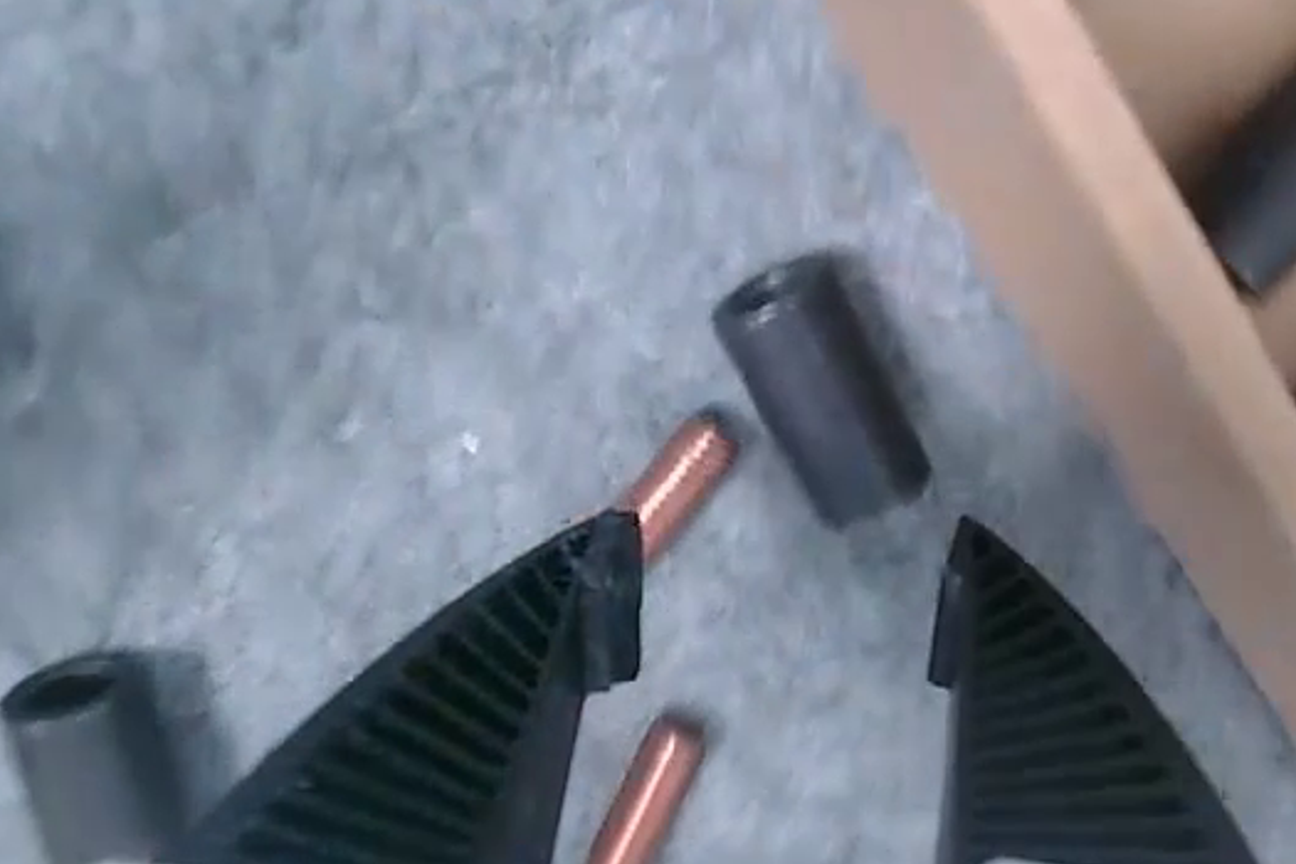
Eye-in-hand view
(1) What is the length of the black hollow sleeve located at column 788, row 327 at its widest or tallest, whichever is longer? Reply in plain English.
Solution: 3.5cm.
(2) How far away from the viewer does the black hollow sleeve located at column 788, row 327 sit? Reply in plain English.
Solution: 14.2cm, roughly.
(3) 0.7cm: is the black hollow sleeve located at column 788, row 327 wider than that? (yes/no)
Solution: yes
